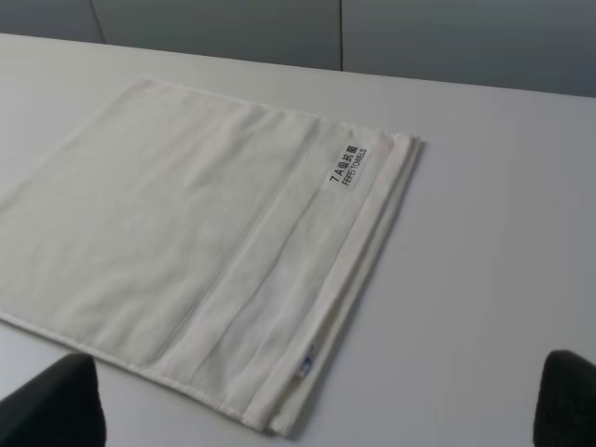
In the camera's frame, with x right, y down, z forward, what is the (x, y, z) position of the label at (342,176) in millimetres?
[38, -45, 517]
